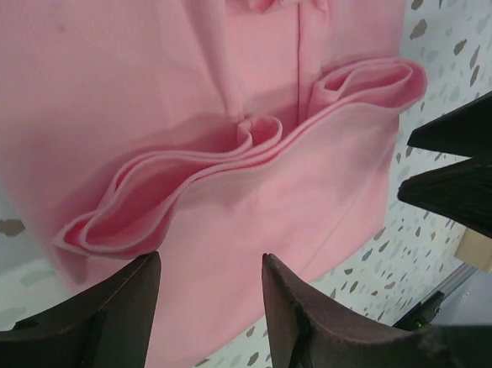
How far in the gripper's pointing direction does the pink cloth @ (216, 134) lie beyond the fingertips? Report lengths in centimetres. Digits only. 6.4
